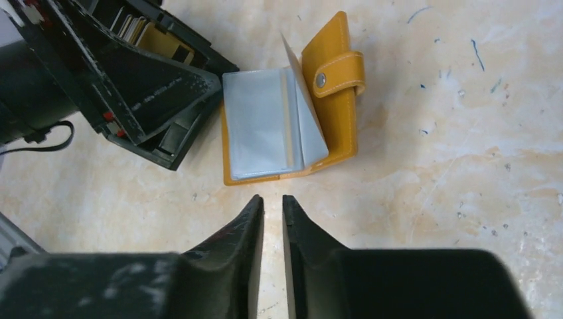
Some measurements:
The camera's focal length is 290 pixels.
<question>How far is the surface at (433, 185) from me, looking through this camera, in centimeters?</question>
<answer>19.9</answer>
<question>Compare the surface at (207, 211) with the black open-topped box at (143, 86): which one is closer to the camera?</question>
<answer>black open-topped box at (143, 86)</answer>
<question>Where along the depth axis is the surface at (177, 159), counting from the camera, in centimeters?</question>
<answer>28.1</answer>
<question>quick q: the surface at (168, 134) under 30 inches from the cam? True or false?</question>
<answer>True.</answer>
